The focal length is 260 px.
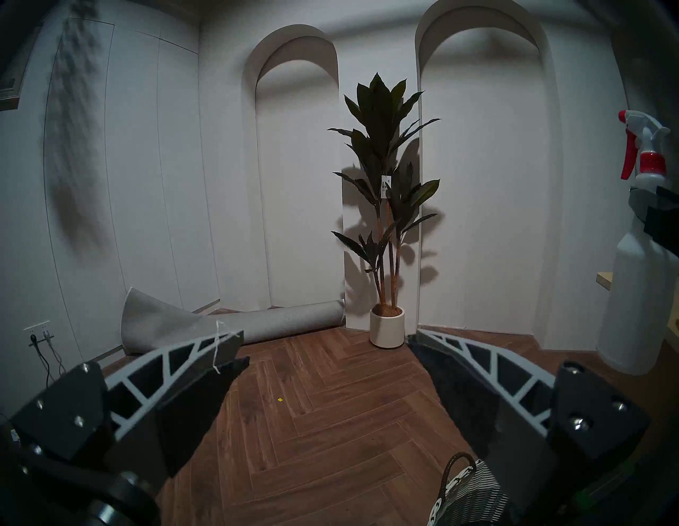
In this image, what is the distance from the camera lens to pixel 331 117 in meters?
1.79

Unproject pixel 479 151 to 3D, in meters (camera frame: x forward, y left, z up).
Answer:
(1.505, -0.910, 0.685)

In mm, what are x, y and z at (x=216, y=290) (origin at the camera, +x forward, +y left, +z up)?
(2298, 1068, -266)

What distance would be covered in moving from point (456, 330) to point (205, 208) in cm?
220.4

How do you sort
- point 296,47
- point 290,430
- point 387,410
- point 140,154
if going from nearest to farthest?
point 290,430 → point 387,410 → point 140,154 → point 296,47

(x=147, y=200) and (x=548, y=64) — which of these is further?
(x=147, y=200)

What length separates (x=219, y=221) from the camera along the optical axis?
2144mm

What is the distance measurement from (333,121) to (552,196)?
4.943 feet

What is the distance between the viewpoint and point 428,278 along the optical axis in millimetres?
1793

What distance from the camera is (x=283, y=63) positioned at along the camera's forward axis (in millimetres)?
1833

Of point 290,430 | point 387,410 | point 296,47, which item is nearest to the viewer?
point 290,430

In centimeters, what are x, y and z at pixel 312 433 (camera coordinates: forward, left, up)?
(97.9, 8.8, -69.5)

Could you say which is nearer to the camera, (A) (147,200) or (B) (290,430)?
(B) (290,430)

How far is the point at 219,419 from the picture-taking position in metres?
1.05

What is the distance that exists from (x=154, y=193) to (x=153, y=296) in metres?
0.73

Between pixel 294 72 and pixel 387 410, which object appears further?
pixel 294 72

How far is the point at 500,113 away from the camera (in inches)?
55.32

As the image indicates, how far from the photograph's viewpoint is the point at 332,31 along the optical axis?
4.852 ft

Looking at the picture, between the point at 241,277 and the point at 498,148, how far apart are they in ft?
6.98

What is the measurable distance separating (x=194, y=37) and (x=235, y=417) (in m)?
2.73

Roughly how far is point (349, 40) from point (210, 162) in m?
1.38

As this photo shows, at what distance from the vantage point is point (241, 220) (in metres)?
2.06

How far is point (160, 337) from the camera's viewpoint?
1.53 m
